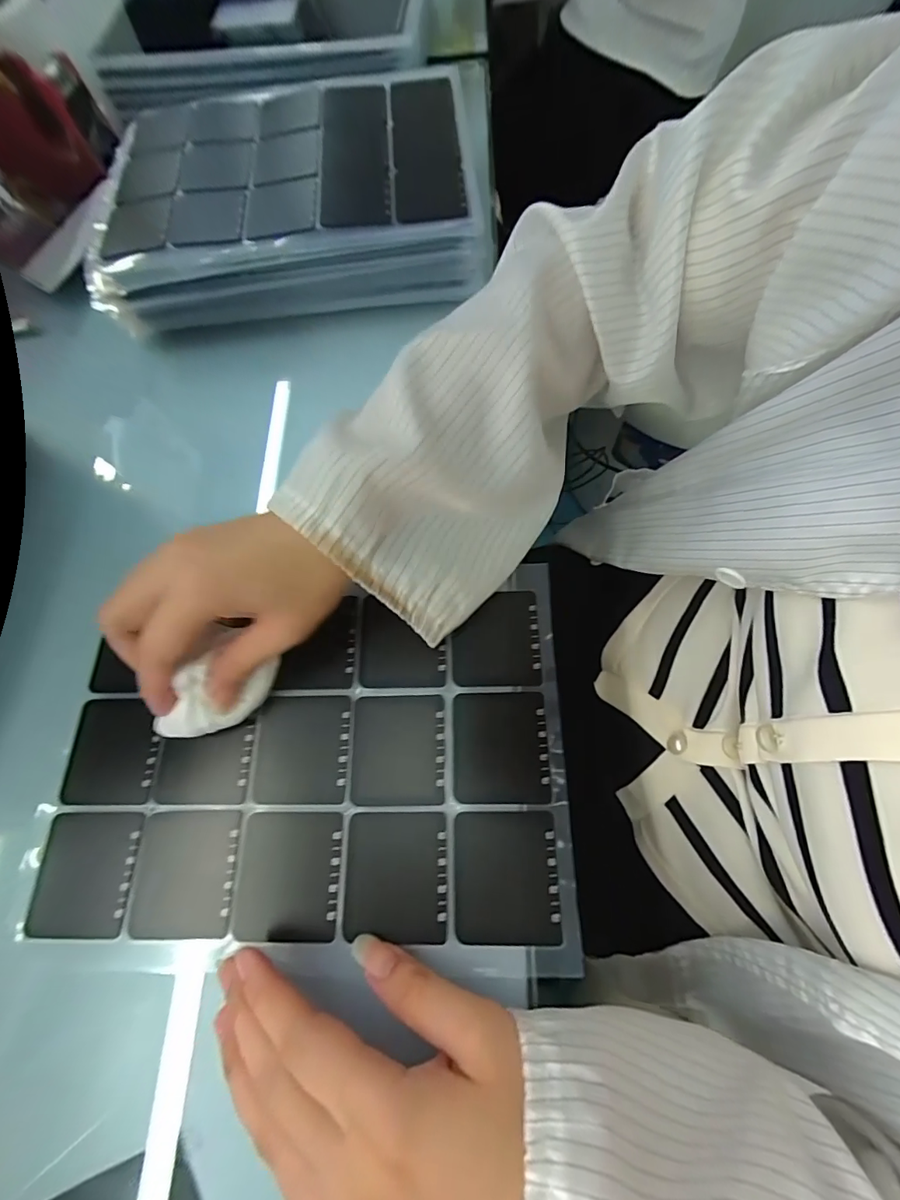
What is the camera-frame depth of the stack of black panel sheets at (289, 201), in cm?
36.5
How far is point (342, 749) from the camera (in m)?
0.244
